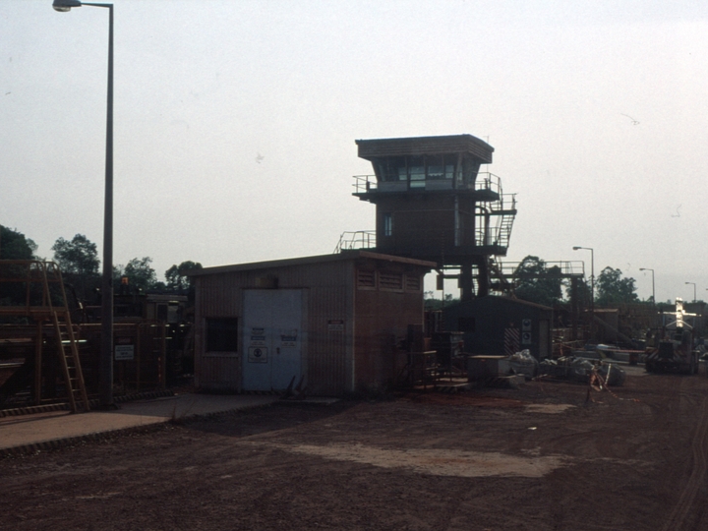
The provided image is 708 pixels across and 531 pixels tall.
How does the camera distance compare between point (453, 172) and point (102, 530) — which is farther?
point (453, 172)

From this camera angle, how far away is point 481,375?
25978mm

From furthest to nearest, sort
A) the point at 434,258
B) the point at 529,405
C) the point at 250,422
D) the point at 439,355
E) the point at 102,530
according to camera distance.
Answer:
the point at 434,258, the point at 439,355, the point at 529,405, the point at 250,422, the point at 102,530

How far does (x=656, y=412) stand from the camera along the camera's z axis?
19.7 metres

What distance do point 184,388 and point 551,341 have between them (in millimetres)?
24232

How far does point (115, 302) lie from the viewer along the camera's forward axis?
85.8ft

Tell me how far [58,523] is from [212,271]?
15025mm

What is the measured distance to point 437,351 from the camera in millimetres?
25637

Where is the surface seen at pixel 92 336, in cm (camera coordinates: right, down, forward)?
(-670, 183, 1998)

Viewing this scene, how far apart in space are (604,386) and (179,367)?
14.4 metres

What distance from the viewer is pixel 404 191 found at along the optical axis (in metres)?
47.8

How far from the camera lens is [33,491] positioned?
31.5ft

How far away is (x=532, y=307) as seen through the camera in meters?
39.4

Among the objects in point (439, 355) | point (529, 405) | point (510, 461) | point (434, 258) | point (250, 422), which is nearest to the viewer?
point (510, 461)

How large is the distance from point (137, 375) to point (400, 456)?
11.2 metres

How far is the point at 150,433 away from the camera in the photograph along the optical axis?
48.6ft

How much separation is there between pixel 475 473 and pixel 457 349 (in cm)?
1576

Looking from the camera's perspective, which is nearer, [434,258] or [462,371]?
[462,371]

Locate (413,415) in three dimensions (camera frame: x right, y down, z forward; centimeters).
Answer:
(138, 348, 1830)

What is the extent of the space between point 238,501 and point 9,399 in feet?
34.1

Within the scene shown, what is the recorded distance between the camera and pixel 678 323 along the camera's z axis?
38319mm

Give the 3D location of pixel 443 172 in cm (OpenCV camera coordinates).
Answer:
(542, -560, 4759)

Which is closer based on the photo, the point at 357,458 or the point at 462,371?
the point at 357,458
